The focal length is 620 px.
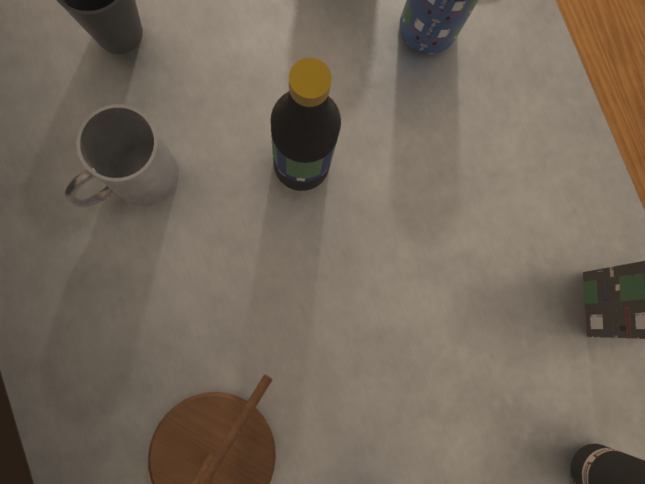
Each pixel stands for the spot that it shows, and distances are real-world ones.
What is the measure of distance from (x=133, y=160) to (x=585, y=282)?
49.3cm

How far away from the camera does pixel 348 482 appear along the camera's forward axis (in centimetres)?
62.5

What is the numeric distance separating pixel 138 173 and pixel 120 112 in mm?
63

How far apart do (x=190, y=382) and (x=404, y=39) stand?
0.431 m

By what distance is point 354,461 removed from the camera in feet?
2.061

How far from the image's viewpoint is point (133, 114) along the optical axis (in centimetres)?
56.0

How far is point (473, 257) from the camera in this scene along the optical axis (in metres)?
0.664

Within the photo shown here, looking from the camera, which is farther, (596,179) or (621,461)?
(596,179)

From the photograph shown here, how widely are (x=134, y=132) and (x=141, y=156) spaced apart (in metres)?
0.040

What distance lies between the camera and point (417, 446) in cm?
63.4

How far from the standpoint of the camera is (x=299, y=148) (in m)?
0.517

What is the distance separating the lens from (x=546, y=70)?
69.7cm

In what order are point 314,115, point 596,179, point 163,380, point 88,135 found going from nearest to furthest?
point 314,115 → point 88,135 → point 163,380 → point 596,179

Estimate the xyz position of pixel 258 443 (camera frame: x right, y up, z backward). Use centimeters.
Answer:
(-6.3, -19.7, -61.2)

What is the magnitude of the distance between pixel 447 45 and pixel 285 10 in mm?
181

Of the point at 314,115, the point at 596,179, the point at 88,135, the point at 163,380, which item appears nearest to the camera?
the point at 314,115

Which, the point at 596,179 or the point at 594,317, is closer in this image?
the point at 594,317

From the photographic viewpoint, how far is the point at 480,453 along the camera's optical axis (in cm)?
63.7

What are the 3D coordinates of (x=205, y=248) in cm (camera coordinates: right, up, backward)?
(-12.1, -0.7, -64.8)

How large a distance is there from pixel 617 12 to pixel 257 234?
1.138 metres

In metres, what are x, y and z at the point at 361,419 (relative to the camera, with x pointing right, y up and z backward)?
(0.040, -0.180, -0.634)

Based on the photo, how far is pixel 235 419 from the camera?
2.012 ft
